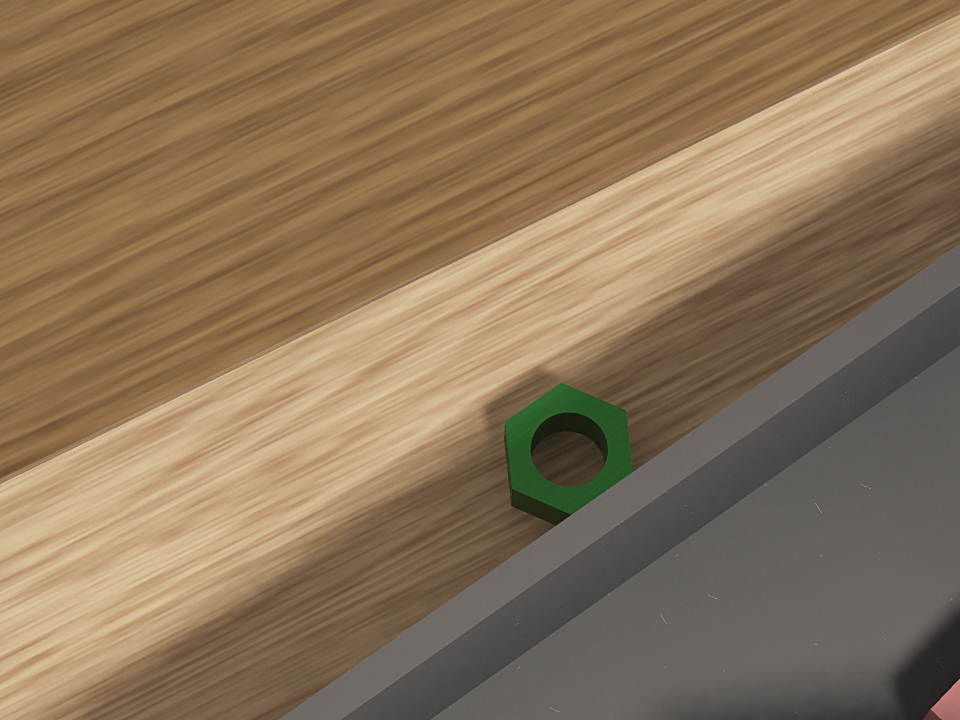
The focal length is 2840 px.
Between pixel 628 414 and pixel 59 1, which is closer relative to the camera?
pixel 628 414

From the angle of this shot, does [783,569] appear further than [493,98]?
No

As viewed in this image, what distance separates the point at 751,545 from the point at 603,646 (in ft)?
0.158

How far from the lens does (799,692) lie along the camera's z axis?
0.739 meters

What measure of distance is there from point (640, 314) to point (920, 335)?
87 millimetres

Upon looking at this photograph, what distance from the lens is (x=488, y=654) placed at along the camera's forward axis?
2.334ft

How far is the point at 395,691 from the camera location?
67.6 cm

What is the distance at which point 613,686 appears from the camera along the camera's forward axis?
0.739m

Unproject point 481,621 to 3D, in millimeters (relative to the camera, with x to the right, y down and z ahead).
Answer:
(0, 62, 671)

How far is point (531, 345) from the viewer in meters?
0.772

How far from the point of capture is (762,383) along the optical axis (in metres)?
0.690

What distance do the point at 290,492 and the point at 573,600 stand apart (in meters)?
0.086

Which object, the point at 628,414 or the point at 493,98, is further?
the point at 493,98

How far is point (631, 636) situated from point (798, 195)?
0.135 meters

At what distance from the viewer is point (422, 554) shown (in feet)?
2.470

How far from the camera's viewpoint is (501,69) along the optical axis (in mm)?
1657

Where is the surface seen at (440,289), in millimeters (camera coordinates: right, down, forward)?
(-11, -19, 777)
